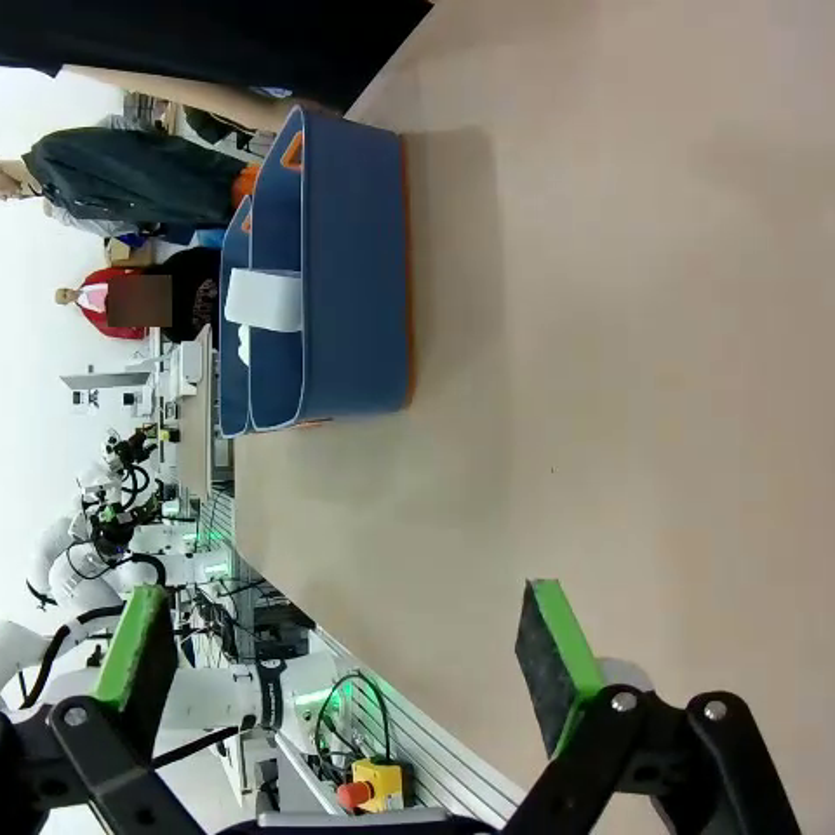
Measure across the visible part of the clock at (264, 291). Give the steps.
True size ≈ 5.0 cm
Edge pixels: (262, 327), (266, 273)
Apparent size = sqrt((266 - 262)^2 + (327 - 273)^2) = 54 px
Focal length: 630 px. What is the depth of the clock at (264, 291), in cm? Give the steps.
Distance from the camera = focal length * true size / apparent size = 630 * 5.0 / 54 = 58.3 cm
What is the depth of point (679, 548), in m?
0.25
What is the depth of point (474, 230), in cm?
41.8
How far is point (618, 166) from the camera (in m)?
0.28
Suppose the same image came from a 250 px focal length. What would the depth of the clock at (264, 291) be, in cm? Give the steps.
Distance from the camera = focal length * true size / apparent size = 250 * 5.0 / 54 = 23.1 cm
